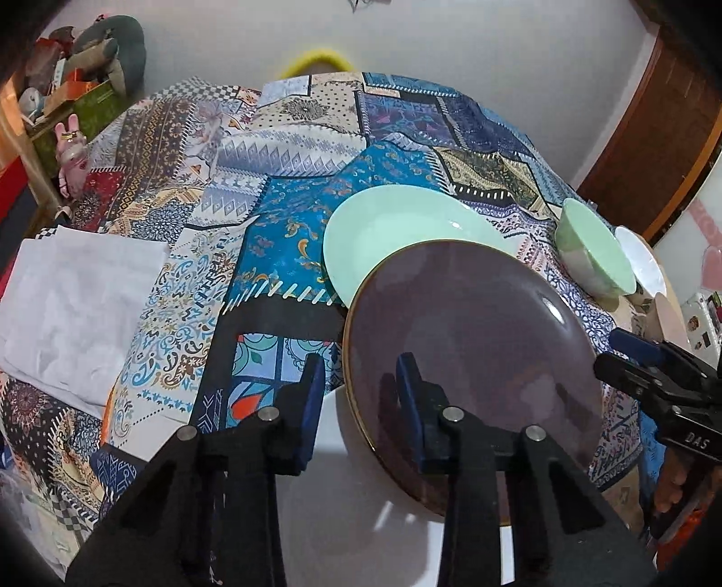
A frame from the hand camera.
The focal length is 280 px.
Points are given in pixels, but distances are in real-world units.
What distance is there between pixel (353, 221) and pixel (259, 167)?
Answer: 222 mm.
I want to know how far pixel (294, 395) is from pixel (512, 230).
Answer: 269 mm.
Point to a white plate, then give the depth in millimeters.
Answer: (352, 519), 107 mm
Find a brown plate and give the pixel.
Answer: (474, 343)
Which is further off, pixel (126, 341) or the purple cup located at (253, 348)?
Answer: No purple cup in view, so I can't say.
